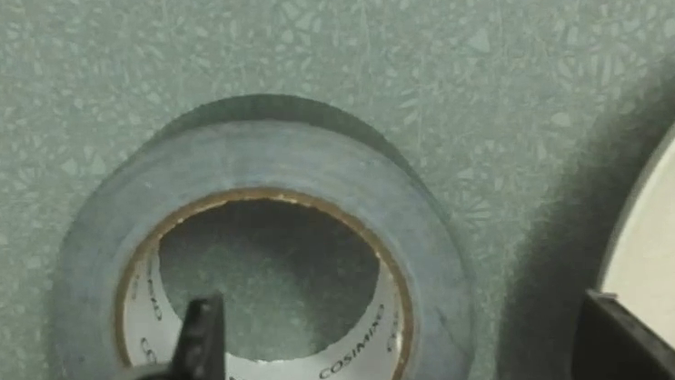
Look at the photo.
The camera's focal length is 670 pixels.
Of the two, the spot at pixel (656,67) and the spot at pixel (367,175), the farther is the spot at pixel (656,67).
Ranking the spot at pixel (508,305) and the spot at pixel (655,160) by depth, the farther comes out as the spot at pixel (508,305).
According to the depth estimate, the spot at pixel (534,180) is 22.7 cm from the camera.
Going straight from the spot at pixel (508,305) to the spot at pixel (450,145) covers 6.2 cm.
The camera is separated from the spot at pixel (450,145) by 22.2 cm.
